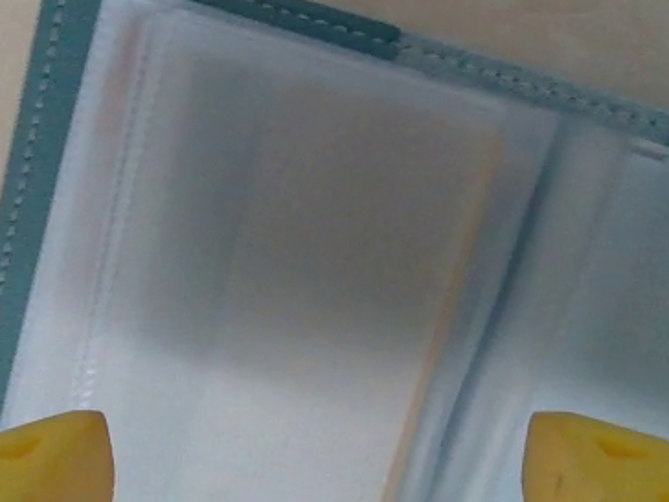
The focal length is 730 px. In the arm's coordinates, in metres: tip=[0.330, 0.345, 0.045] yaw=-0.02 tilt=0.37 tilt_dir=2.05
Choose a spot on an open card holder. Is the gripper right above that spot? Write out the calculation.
Open card holder: pixel (280, 260)
Spot straight below the gripper: (351, 355)
Gap right in the image ≈ -0.012 m
Gap up in the image ≈ 0.016 m
Image right, in the arm's axes = (cos(yaw), sin(yaw)) = (cos(-0.02), sin(-0.02)) = (1.000, -0.020)
Image up, in the arm's axes = (-sin(yaw), cos(yaw)) = (0.020, 1.000)
Move = gap right × image right + gap up × image up = -0.012 × (1.000, -0.020) + 0.016 × (0.020, 1.000) = (-0.012, 0.016) m
Target = tip + move = (0.330, 0.345) + (-0.012, 0.016) = (0.318, 0.361) m
Distance to move = √((-0.012)² + 0.016²) = 0.02000 m
Lined up (within 0.02 m)? 0.02000 ≥ 0.02, so no
